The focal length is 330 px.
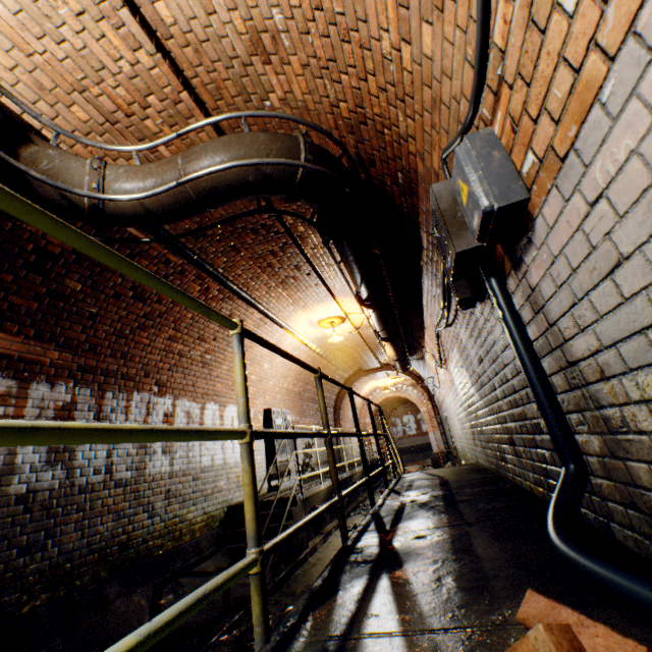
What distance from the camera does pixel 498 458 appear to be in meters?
3.61

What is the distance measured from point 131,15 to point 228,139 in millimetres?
1109

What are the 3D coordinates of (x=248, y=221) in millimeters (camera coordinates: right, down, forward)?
(-1091, -1461, 4562)

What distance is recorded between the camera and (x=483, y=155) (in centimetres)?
138

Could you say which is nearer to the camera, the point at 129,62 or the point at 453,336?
the point at 129,62

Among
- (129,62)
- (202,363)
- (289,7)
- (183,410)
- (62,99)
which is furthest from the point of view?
(202,363)

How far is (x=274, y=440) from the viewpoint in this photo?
8.04 m

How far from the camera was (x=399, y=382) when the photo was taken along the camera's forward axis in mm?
19609

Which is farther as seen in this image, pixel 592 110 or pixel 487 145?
pixel 487 145

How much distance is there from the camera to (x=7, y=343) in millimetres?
3336

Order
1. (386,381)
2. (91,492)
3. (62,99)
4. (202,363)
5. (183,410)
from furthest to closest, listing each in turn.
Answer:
(386,381) > (202,363) > (183,410) > (91,492) > (62,99)

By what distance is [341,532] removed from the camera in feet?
7.53

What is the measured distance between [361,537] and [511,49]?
2706mm

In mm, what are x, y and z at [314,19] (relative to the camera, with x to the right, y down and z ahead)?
(-77, -1999, 2129)

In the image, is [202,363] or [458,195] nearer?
[458,195]

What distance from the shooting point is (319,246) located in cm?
545

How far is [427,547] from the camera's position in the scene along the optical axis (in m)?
1.81

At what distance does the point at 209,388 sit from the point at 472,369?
4.85m

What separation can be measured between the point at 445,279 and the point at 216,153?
215cm

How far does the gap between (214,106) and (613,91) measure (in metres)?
3.34

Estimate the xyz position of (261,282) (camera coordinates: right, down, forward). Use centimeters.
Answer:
(-124, -83, 627)

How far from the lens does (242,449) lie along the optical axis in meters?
1.37

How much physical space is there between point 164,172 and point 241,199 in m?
0.59
